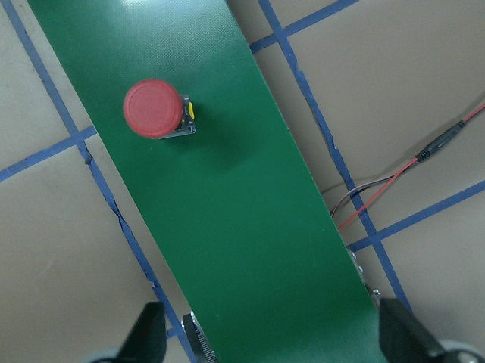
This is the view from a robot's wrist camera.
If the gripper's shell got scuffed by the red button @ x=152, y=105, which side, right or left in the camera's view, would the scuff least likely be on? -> right
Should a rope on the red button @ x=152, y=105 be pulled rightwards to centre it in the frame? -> yes
